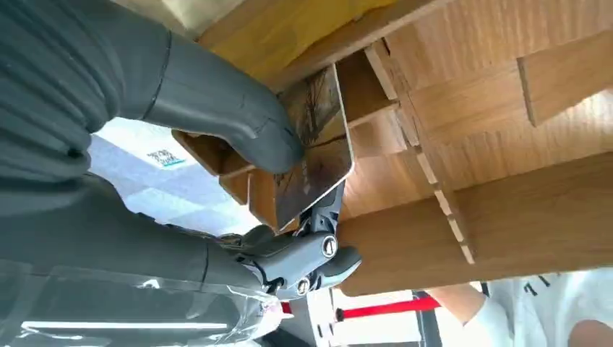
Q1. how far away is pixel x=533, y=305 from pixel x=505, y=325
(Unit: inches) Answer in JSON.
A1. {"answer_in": 2.9}

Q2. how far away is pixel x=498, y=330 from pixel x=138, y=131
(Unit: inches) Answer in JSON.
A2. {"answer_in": 31.7}

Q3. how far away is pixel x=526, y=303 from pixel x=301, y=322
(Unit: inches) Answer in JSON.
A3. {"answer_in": 30.6}

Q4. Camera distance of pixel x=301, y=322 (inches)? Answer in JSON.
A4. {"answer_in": 47.0}

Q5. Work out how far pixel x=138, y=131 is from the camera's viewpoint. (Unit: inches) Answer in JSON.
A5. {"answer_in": 8.4}

